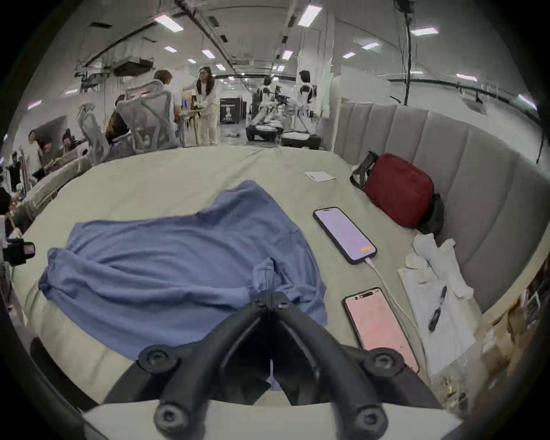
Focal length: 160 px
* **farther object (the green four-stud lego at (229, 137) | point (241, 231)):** not in the image
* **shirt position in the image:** (166, 268)
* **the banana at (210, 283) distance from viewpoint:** can't see any banana
